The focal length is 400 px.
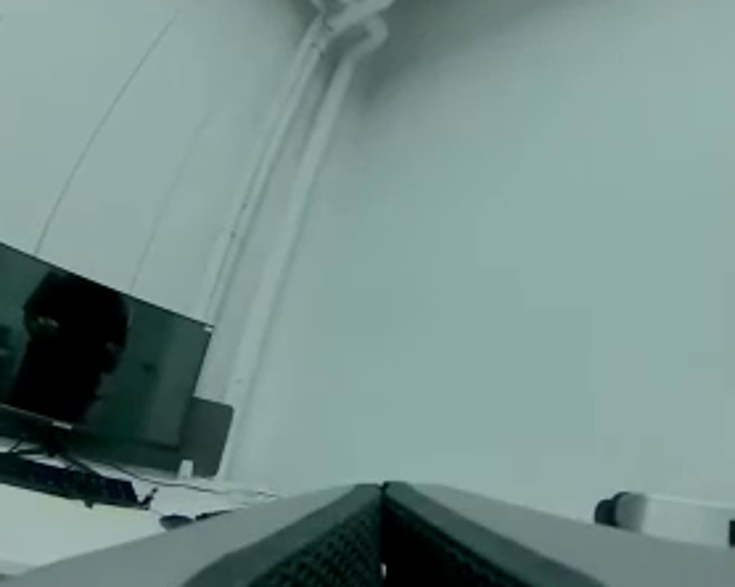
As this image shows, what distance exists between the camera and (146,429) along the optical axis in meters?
0.95

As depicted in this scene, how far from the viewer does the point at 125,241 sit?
114.8cm

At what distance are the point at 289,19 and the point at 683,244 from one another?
180.0cm

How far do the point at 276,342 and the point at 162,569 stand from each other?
1494 millimetres

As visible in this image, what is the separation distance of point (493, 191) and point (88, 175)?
1.28 metres

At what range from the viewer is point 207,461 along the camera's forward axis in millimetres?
1159

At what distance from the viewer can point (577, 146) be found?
110.1cm

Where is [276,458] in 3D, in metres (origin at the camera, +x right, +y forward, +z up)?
(-0.356, 1.454, -0.638)

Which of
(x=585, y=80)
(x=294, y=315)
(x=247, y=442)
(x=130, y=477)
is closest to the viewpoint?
(x=130, y=477)

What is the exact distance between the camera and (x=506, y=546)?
70 millimetres

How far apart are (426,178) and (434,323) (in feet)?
1.95

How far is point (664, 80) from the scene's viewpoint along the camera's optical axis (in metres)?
0.97

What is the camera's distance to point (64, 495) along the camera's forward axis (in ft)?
2.14

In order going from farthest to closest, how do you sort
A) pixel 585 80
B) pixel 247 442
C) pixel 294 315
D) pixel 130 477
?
1. pixel 294 315
2. pixel 247 442
3. pixel 585 80
4. pixel 130 477

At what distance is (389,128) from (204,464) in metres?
1.55

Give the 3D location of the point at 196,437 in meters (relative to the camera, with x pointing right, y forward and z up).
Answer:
(-0.530, 1.144, -0.444)

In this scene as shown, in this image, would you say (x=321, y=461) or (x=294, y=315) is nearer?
(x=321, y=461)

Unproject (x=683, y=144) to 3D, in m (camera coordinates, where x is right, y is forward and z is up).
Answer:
(0.865, 0.881, 0.419)

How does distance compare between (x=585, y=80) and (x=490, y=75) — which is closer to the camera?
(x=585, y=80)

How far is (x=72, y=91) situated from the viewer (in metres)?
1.01

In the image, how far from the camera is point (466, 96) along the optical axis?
1.51m

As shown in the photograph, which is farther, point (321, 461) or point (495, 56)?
point (495, 56)

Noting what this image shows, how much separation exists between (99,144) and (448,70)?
4.702 feet
